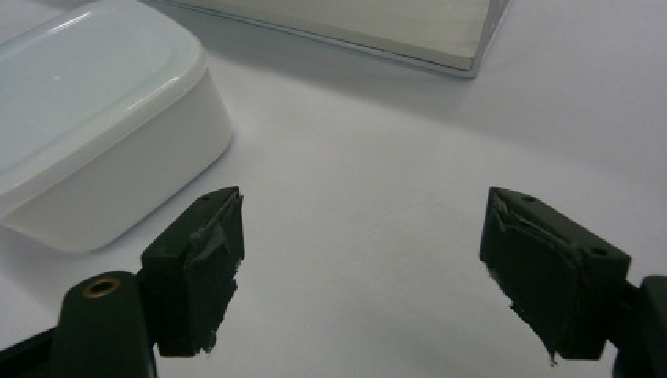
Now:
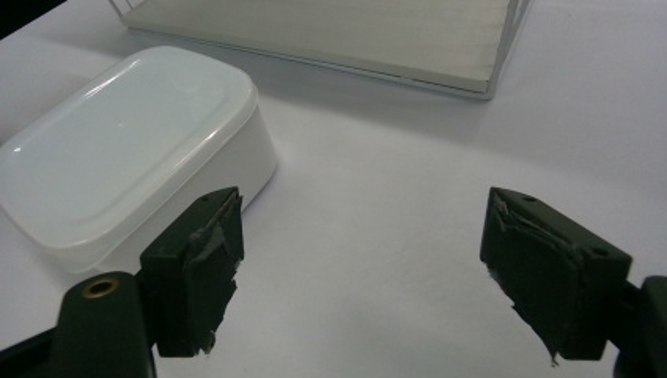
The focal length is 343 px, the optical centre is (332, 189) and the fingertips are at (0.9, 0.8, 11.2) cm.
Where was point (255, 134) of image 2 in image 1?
[207, 100]
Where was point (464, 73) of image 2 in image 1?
[449, 49]
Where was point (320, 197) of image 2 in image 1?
[279, 173]
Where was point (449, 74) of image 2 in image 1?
[432, 49]
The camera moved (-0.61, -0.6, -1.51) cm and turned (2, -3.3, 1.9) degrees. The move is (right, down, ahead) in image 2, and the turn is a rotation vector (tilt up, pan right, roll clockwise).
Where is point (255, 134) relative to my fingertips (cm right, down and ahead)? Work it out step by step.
In image 1: (207, 100)
Lens distortion: small, but there's too little parallax to triangulate reliably
Depth ≈ 19.1 cm
Right of the camera = (x - centre x) · depth / focal length = (255 - 332) · 19.1 / 343 = -4.3 cm
Down from the camera = (y - centre y) · depth / focal length = (134 - 189) · 19.1 / 343 = -3.1 cm
Offset = (right, down, depth) - fingertips = (-4.3, -3.1, 19.1) - (0.9, 0.8, 11.2) = (-5.2, -3.9, 7.9) cm
Is that point where the fingertips would close? no
